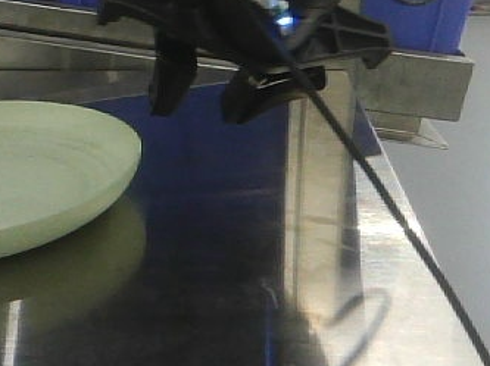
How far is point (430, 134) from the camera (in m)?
0.85
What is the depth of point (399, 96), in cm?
78.7
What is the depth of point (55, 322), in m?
0.38
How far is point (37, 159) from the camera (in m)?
0.51
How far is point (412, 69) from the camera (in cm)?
77.8
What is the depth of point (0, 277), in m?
0.38
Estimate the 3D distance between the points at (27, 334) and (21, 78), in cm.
45.0
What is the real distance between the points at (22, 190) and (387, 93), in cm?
47.3
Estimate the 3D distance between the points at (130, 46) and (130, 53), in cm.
1.2
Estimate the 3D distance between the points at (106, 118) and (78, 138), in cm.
2.9
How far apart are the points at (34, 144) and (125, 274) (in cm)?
15.8
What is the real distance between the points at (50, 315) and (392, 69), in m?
0.53
